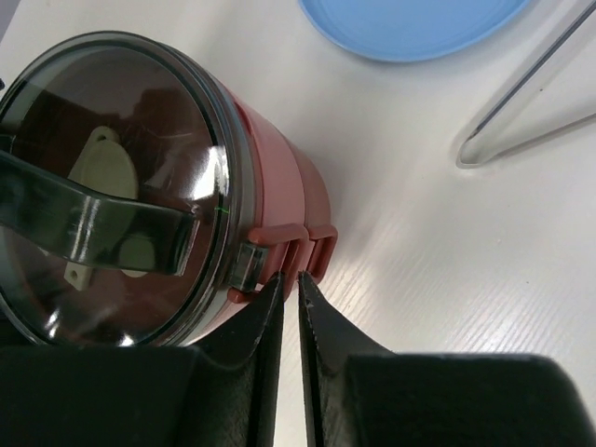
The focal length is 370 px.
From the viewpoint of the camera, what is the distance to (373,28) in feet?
0.97

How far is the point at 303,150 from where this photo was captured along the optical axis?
0.31 m

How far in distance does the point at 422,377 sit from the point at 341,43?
0.30 m

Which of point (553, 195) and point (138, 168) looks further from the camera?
point (553, 195)

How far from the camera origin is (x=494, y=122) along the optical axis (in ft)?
0.89

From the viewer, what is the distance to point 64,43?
0.16 meters

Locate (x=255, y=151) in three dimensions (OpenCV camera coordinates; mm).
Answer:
(-18, -32, 155)

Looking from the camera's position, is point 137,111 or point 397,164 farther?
point 397,164

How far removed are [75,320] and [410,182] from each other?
0.787 ft

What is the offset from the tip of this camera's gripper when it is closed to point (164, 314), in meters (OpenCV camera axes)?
(-0.053, 0.017, 0.004)

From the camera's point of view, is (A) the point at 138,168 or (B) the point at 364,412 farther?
(A) the point at 138,168

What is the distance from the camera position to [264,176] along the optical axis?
0.520ft

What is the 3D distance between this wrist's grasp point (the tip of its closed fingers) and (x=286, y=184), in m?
0.05

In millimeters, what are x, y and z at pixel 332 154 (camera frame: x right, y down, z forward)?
(29, -61, 307)

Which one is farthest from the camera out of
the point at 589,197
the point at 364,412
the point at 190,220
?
the point at 589,197

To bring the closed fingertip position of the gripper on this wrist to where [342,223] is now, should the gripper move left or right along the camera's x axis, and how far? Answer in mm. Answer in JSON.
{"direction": "right", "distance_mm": 40}

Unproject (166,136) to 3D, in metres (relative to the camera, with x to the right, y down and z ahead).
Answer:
(-0.056, -0.038, 0.154)

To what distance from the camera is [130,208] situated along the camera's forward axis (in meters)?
0.14

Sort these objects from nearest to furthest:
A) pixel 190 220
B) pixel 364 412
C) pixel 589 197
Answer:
pixel 364 412
pixel 190 220
pixel 589 197

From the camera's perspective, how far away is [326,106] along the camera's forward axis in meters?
0.31

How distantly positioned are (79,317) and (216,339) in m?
0.12

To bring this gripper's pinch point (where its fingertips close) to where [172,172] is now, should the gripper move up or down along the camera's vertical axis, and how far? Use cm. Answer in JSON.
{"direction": "up", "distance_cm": 4.3}

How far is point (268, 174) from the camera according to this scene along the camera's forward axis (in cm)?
16.3

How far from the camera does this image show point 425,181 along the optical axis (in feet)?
0.93

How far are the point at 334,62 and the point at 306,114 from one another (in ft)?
0.16

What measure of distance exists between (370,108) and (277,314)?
23.3cm
